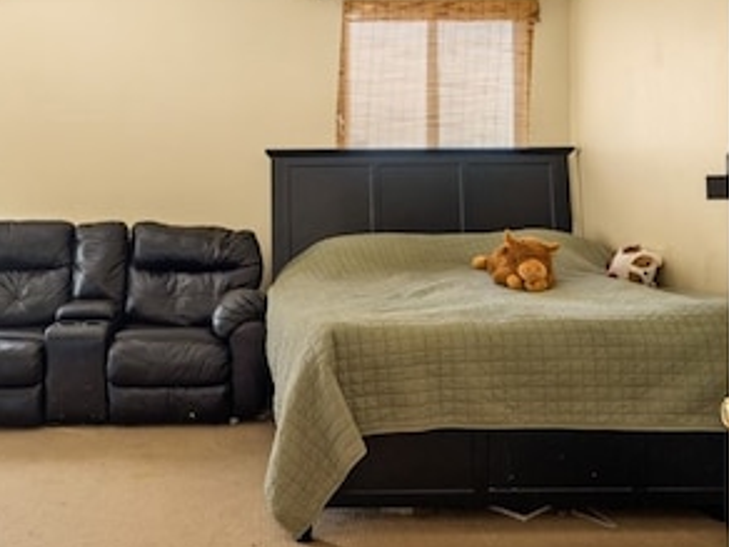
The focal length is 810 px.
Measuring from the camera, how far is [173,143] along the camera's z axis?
492 centimetres

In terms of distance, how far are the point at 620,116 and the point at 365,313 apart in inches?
86.9

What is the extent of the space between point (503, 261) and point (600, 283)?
0.44 meters

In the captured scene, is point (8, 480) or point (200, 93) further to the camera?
point (200, 93)

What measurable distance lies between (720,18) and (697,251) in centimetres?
105

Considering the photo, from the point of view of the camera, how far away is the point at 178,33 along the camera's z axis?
4842 mm

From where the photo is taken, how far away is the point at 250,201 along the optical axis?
5.03m

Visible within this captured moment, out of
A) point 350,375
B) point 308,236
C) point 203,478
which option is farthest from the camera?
point 308,236

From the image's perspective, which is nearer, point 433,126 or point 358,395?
point 358,395

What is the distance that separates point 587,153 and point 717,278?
149 cm

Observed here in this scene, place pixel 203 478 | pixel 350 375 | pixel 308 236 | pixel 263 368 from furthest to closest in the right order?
pixel 308 236 → pixel 263 368 → pixel 203 478 → pixel 350 375

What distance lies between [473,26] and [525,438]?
290 cm

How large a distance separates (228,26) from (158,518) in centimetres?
305

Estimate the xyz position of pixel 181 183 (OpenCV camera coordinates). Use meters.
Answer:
(-1.15, -0.56, 4.96)

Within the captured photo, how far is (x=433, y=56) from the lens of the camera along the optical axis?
16.5 ft

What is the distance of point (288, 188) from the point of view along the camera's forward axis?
4891 mm

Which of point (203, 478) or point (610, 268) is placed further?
point (610, 268)

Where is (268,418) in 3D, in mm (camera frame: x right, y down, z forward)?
(-510, 735, 4295)

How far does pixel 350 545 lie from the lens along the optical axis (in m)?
2.88

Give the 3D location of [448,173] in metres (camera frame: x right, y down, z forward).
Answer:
(0.49, -0.62, 5.00)

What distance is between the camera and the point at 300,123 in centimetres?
500

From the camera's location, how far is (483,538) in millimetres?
3003

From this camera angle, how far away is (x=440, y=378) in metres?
2.90
